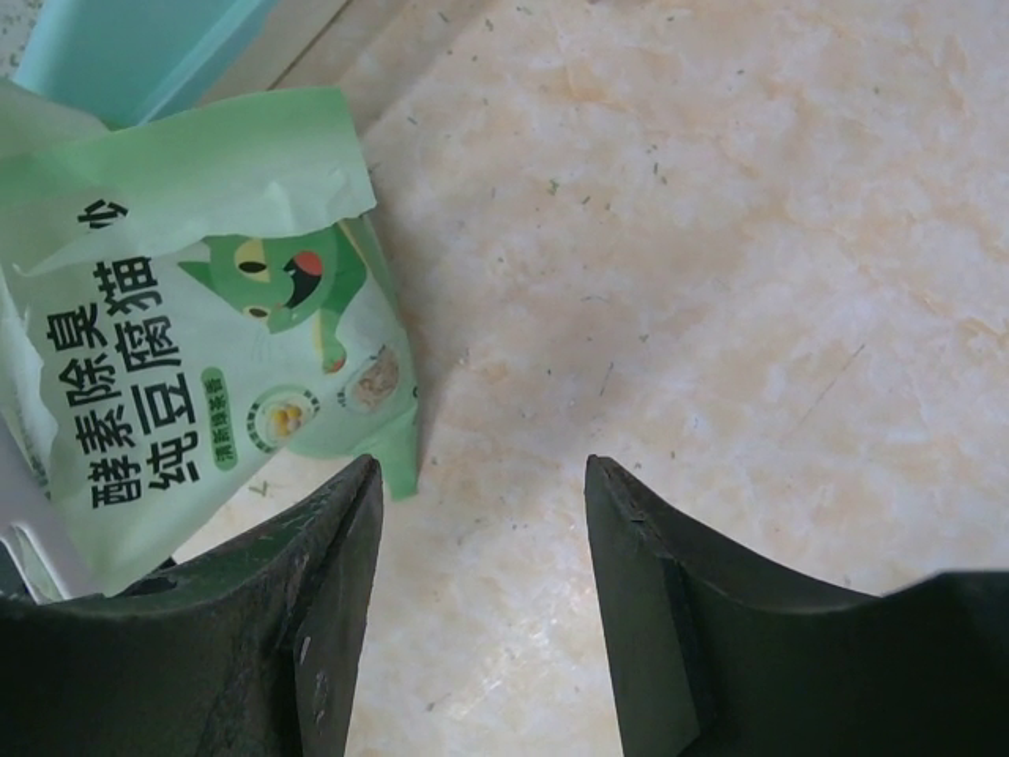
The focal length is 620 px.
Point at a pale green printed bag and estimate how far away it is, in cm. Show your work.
Position in the image: (197, 303)
Endpoints: (145, 124), (231, 493)
Size in the image = √((231 - 145)² + (493 - 124)²) = 379 px
Real size ≈ 17.2 cm
Depth = focal length · real size / size in the image = 620 · 17.2 / 379 = 28.1 cm
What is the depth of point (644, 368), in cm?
41.9
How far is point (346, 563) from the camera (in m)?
0.11
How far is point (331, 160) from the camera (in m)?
0.30
